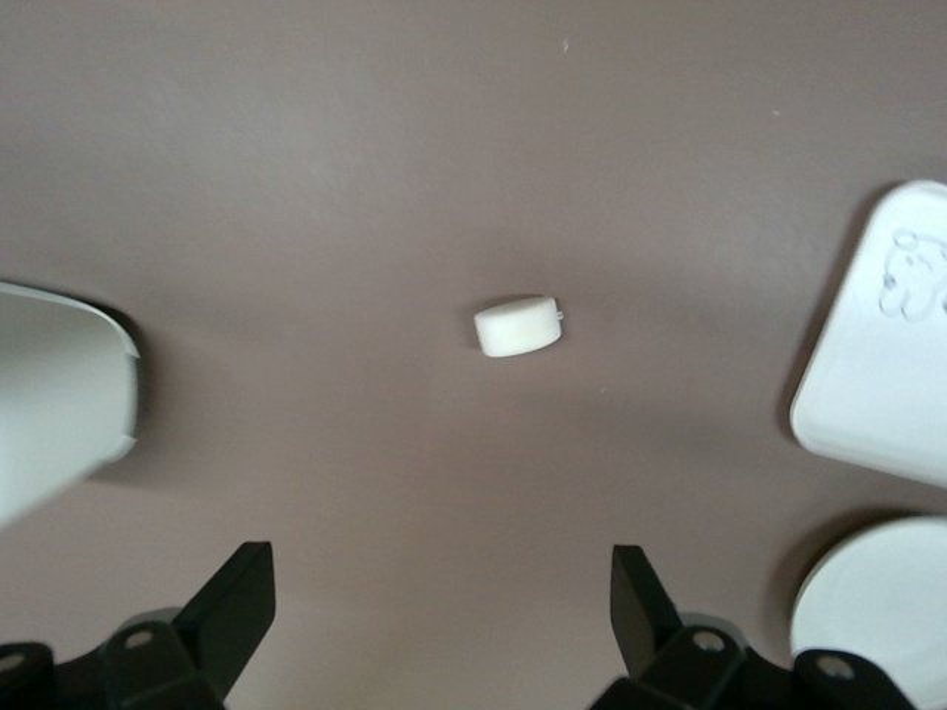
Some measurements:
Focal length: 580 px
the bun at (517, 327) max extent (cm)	6.9
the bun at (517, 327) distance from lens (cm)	43.3
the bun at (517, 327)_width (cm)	4.3
